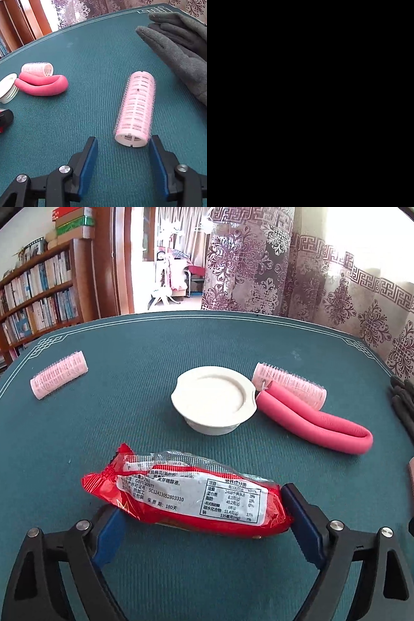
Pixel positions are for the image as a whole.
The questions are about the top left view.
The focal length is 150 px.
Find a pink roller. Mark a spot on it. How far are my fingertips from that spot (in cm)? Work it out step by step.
Where the fingertips would meet: at (123, 143), depth ≈ 12.9 cm
Pink roller: at (137, 109), depth ≈ 12.1 cm
Ahead = object depth - fingertip depth = 12.1 - 12.9 = -0.8 cm
Right of the fingertips ≈ 1.1 cm
Down from the fingertips ≈ -3.1 cm
Straight-line distance = √(ahead² + right² + down²) = √((-0.8)² + 1.1² + (-3.1)²) = 3.4 cm
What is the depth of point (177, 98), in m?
0.151
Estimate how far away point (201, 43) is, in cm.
14.7
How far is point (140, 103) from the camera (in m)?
0.124
